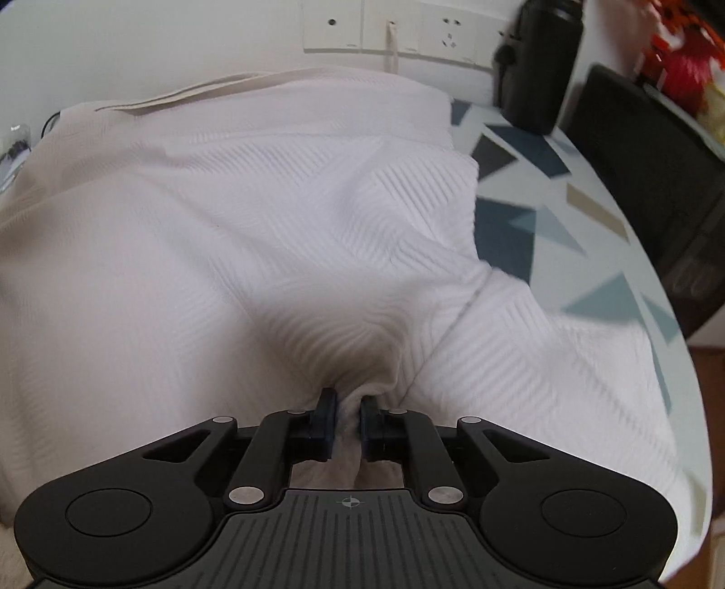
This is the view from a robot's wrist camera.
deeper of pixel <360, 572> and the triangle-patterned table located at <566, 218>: The triangle-patterned table located at <566, 218>
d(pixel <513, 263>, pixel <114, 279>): 29.4 centimeters
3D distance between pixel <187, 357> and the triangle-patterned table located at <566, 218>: 33.7 centimeters
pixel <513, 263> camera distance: 23.1 centimeters
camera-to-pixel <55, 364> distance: 16.3 centimeters
